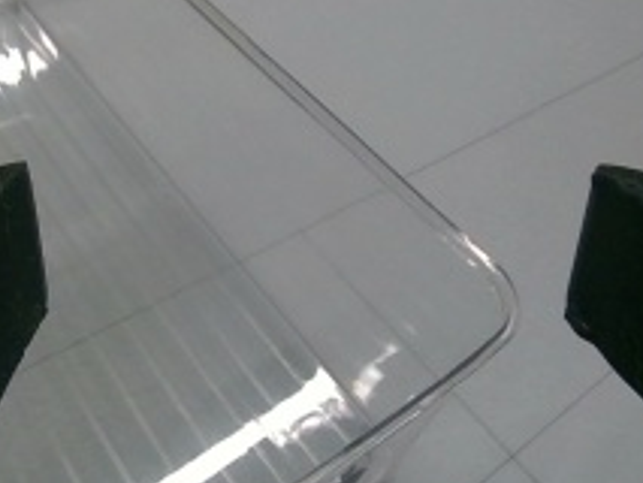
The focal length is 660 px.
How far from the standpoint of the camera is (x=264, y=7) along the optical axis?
0.954ft

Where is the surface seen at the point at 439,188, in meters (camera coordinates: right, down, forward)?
(0.041, -0.018, 0.236)

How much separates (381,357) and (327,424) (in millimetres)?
27

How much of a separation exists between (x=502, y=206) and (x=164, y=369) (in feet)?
0.43

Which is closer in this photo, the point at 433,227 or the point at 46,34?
the point at 433,227

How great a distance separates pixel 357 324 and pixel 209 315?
0.04 meters

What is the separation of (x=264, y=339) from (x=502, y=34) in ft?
0.66

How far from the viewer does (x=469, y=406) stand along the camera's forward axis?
184 mm

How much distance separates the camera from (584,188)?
250mm

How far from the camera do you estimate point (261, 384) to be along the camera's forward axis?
0.573ft

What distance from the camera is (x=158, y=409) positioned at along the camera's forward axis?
16.5 centimetres

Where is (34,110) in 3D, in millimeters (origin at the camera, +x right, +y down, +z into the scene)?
(-102, -47, 226)

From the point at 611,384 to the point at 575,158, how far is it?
98 mm

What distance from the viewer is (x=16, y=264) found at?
0.290 ft

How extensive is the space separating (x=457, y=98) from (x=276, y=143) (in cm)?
8.2

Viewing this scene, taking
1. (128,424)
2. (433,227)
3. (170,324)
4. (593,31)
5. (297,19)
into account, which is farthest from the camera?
(593,31)

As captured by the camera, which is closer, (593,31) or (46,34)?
(46,34)

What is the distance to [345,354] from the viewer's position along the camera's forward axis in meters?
0.19

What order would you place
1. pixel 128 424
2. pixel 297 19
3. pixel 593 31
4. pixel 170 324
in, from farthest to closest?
pixel 593 31, pixel 297 19, pixel 170 324, pixel 128 424

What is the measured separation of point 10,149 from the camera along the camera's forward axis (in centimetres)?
21.2

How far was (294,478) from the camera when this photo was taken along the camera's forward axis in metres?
0.16

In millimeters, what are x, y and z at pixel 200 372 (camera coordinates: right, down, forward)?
(-33, 35, 173)
